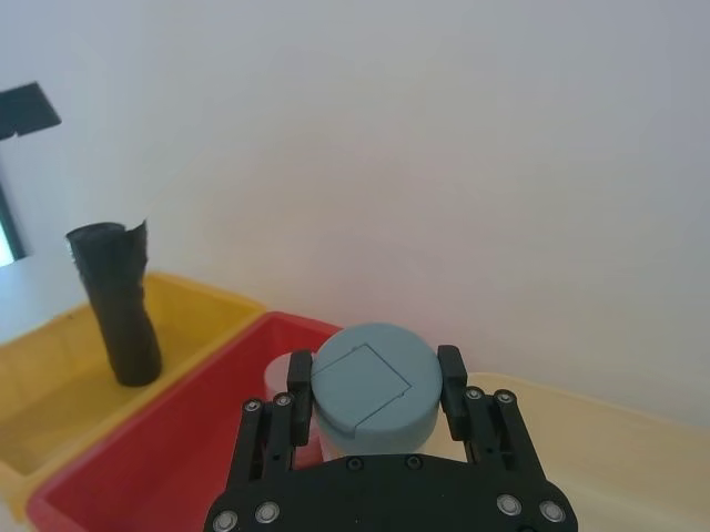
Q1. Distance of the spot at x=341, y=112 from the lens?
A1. Around 38.7 centimeters.

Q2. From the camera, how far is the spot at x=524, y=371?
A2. It's 39.8 centimeters away.

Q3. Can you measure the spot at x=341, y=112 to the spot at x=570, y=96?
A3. That's roughly 18.6 centimeters.

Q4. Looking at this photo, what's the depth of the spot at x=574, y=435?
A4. Somewhere near 31.2 centimeters.

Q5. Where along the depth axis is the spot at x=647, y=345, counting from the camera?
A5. Roughly 33.7 centimeters.

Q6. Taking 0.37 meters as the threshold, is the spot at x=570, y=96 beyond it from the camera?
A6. No.

